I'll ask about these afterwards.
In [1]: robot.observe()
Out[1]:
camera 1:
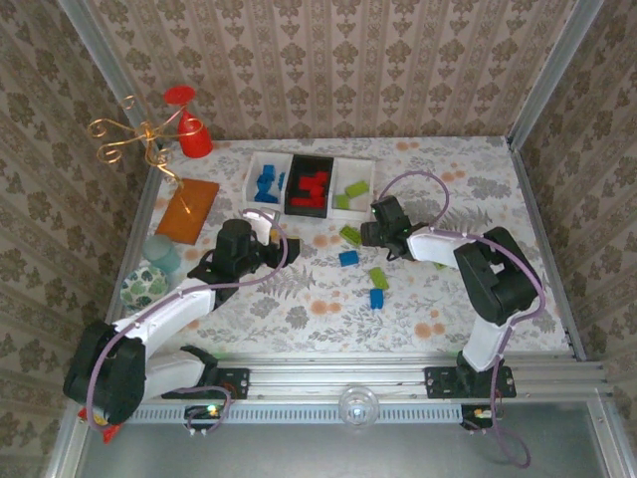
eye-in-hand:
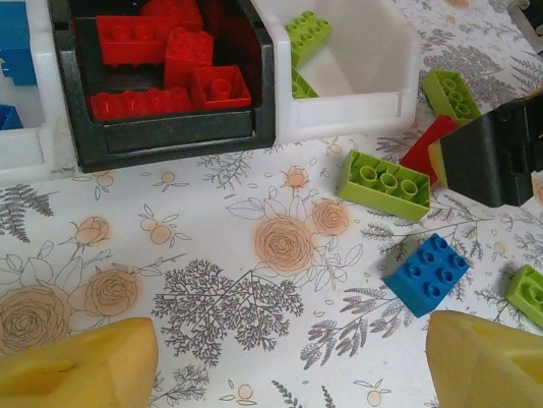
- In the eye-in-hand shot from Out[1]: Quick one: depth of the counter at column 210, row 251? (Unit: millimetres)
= 247
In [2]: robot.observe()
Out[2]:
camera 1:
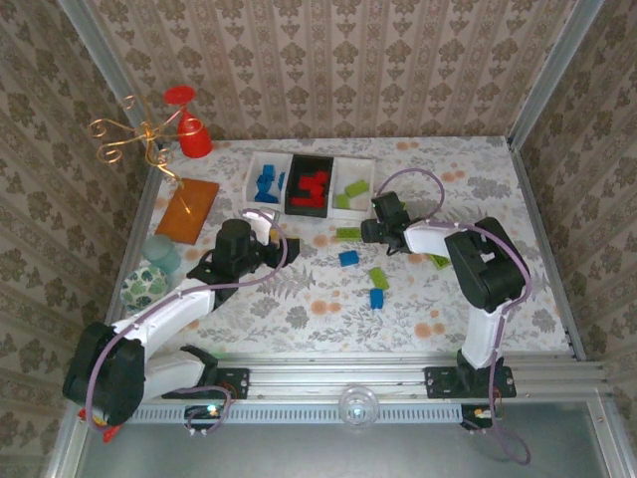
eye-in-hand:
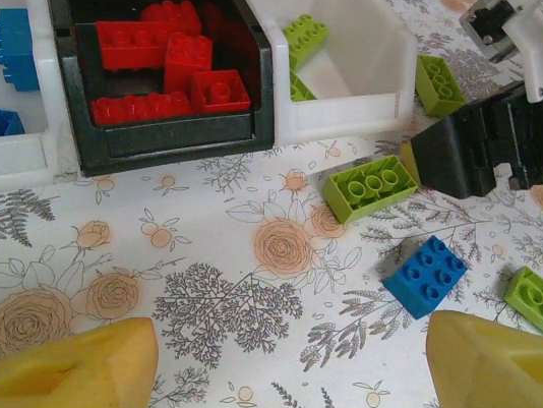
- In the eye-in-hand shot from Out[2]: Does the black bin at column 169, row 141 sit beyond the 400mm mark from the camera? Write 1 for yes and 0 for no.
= 0
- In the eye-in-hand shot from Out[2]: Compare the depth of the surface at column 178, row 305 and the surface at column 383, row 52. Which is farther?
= surface at column 383, row 52
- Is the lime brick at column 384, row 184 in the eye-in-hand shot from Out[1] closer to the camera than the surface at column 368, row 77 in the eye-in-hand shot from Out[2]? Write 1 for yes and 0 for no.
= 1
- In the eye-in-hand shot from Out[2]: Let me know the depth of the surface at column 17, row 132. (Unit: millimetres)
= 244
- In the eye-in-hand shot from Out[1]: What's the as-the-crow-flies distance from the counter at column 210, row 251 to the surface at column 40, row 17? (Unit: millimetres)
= 158
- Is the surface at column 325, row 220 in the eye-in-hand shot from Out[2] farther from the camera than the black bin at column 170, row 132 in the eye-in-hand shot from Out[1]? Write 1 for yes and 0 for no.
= 1
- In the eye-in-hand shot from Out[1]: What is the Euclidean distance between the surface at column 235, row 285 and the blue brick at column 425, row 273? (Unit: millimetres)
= 120
